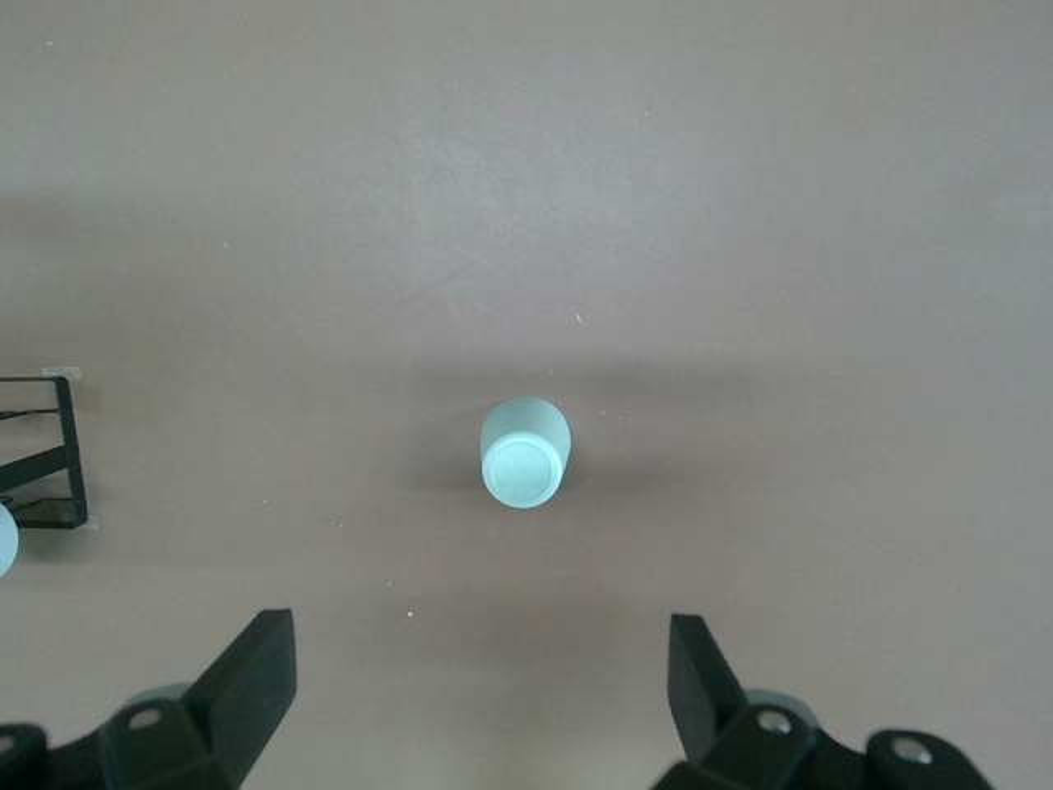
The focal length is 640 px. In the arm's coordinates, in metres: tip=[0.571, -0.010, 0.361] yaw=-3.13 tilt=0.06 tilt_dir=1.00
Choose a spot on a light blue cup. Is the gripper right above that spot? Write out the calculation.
Light blue cup: pixel (524, 445)
Where the gripper would land: (526, 399)
Offset right in the image ≈ 0.001 m
Offset up in the image ≈ -0.020 m
Image right, in the arm's axes = (cos(yaw), sin(yaw)) = (cos(-3.13), sin(-3.13)) = (-1.000, -0.012)
Image up, in the arm's axes = (-sin(yaw), cos(yaw)) = (0.012, -1.000)
Move = offset right * image right + offset up * image up = 0.001 * (-1.000, -0.012) + (-0.020) * (0.012, -1.000) = (-0.001, 0.020) m
Target = tip + move = (0.571, -0.010) + (-0.001, 0.020) = (0.570, 0.010) m
Distance to move = sqrt((-0.001)^2 + 0.020^2) = 0.02002 m
Lined up (within 0.02 m)? 0.02002 >= 0.02, so no
